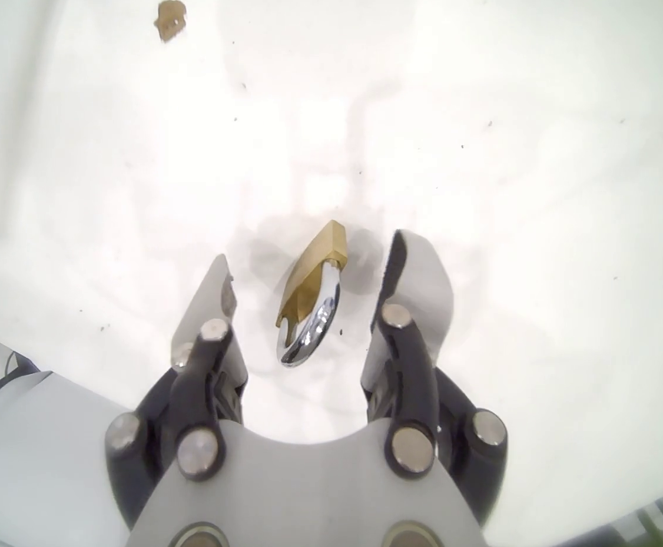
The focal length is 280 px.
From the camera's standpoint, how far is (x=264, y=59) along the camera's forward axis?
3.99 inches

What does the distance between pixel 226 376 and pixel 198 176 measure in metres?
0.091

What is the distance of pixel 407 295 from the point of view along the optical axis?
8.1 cm

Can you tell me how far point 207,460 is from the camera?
56mm

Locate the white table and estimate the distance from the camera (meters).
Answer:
(530, 136), 0.114 meters

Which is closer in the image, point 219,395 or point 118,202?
point 219,395

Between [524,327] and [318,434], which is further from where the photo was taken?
[318,434]

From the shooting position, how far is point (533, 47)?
0.098m

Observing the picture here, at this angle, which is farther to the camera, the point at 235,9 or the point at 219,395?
the point at 235,9

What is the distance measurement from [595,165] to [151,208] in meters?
0.202

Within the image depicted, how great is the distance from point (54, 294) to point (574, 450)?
0.385 meters

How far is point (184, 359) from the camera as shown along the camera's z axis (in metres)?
0.080

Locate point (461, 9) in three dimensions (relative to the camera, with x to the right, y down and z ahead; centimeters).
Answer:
(4.7, -9.3, 9.3)

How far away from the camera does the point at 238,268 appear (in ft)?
0.482

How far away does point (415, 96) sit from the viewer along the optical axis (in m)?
0.107

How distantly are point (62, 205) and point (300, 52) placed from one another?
13.7 cm

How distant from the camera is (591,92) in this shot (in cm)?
10.5

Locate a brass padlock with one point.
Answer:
[305,284]

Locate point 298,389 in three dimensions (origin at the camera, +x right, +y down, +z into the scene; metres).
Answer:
(-0.022, 0.078, 0.192)
